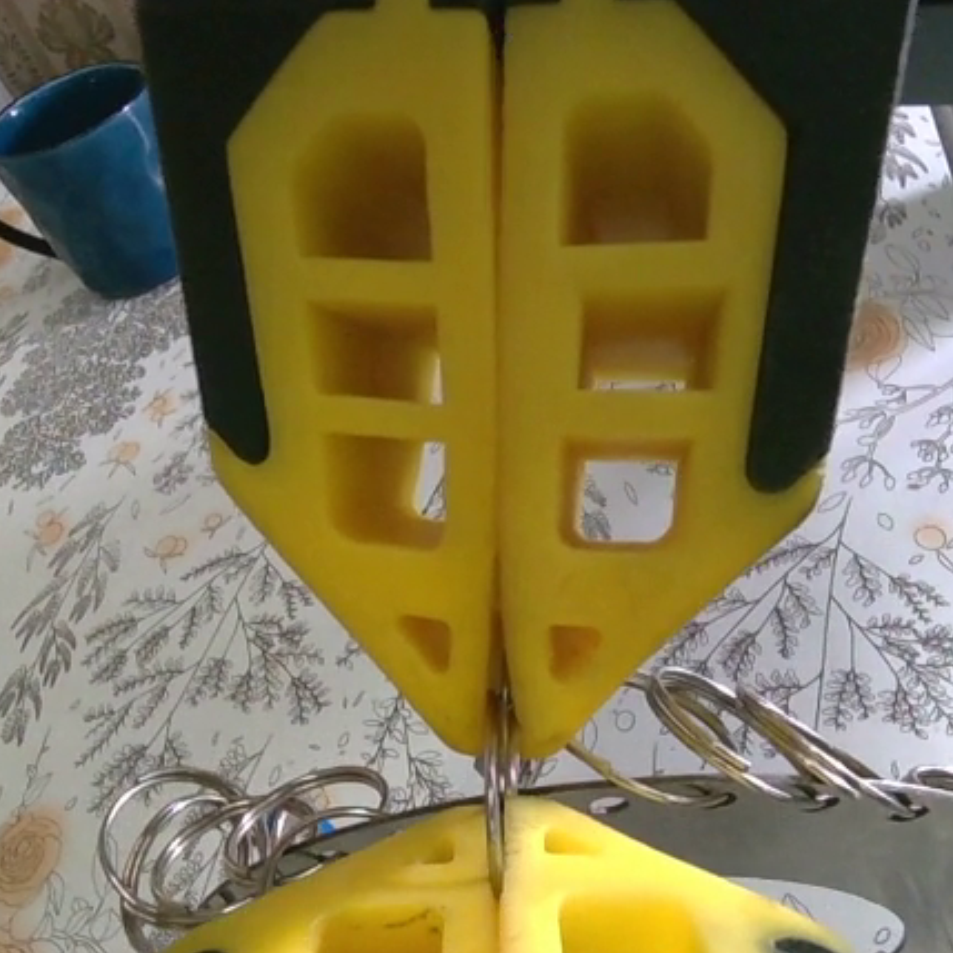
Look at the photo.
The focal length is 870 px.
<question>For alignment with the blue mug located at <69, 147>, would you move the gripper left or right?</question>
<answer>left</answer>
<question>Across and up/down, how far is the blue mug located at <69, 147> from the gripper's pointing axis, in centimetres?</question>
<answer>19.1 cm left; 5.9 cm up</answer>
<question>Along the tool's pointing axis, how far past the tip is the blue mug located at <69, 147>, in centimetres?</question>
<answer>~35.4 cm</answer>
